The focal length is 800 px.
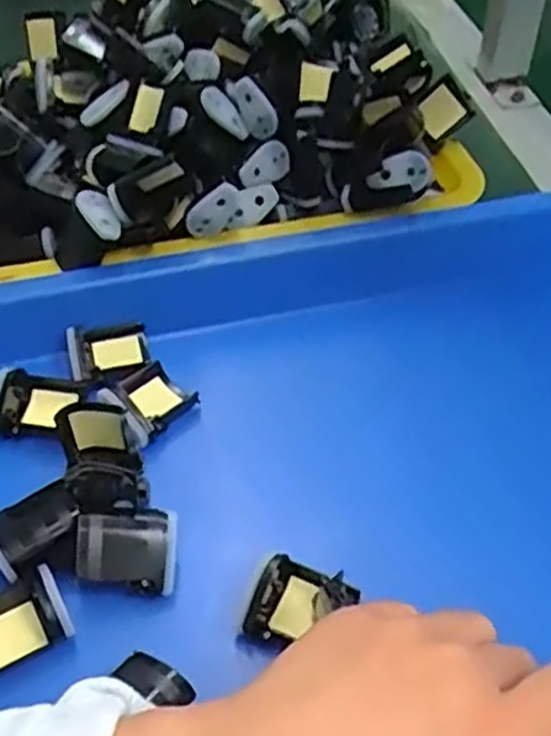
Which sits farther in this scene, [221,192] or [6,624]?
[221,192]

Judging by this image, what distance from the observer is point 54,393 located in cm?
41.4

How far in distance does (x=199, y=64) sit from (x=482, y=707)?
0.41 metres

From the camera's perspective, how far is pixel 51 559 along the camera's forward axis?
0.34 meters

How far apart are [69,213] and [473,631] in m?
0.31

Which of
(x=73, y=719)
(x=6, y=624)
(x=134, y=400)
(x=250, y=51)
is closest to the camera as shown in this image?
(x=73, y=719)

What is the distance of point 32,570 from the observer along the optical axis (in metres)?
0.33

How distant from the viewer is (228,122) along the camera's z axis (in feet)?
1.59

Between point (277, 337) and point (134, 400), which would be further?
point (277, 337)

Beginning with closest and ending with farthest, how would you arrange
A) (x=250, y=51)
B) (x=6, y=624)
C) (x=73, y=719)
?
(x=73, y=719), (x=6, y=624), (x=250, y=51)

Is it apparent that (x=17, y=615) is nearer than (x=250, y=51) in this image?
Yes

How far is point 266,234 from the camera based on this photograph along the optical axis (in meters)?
0.46

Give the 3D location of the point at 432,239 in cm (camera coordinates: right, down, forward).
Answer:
(8.5, -7.0, 45.0)

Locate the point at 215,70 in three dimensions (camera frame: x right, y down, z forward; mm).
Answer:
(-37, -178, 491)

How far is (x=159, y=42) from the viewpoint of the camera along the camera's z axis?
0.49 m

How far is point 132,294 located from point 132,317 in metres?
0.01

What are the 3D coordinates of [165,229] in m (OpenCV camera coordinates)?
(-0.063, -0.078, 0.458)

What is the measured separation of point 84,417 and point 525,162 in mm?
402

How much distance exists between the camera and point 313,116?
0.47 m

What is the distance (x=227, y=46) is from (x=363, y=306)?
0.635 ft

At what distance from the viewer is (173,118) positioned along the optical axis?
18.07 inches

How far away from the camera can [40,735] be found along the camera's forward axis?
207mm

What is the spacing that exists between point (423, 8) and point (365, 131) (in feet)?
1.10
